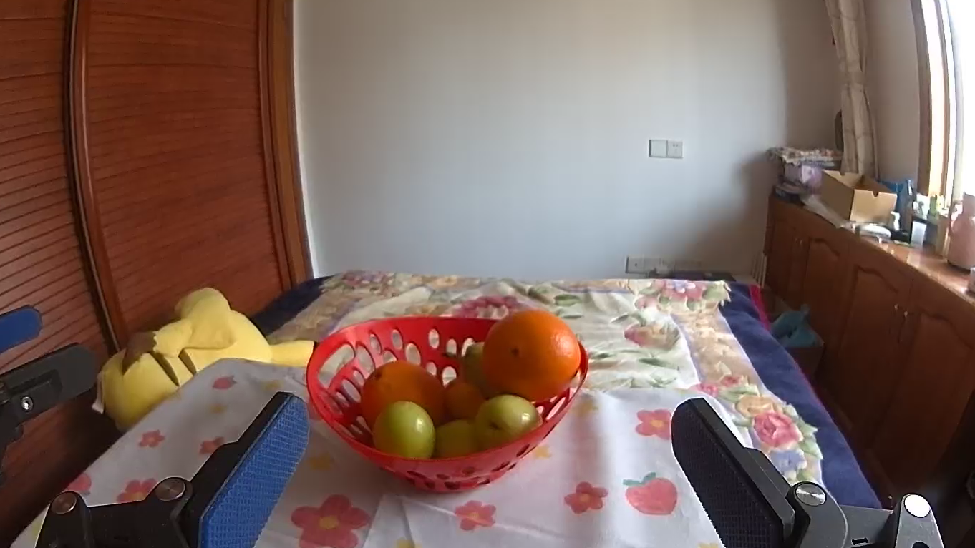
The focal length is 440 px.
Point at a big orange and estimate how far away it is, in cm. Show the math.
Position in the image: (532, 345)
Edge pixels: (482, 343), (579, 365)
Apparent size = sqrt((579 - 482)**2 + (365 - 343)**2) = 99 px
Actual size ~ 8.0 cm
Distance = focal length * actual size / apparent size = 440 * 8.0 / 99 = 35.6 cm
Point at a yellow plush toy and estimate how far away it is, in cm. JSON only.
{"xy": [187, 350], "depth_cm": 68.7}
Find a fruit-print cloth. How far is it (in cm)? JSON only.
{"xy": [502, 546], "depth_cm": 28.9}
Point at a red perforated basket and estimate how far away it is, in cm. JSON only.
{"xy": [344, 368], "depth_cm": 41.0}
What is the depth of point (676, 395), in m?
0.463
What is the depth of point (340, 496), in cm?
33.6
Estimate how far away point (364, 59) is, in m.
2.074
